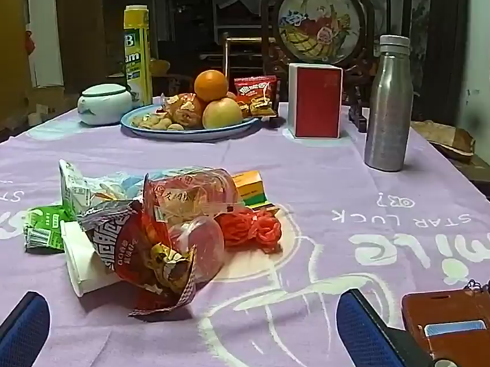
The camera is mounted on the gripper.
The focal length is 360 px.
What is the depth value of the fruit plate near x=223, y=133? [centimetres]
67.7 cm

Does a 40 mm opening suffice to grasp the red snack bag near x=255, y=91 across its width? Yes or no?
no

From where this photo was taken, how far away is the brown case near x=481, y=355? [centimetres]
16.8 cm

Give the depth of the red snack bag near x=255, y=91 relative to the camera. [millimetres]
748 mm

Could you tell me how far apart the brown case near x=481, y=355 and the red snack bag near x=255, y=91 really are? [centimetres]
67.3 cm

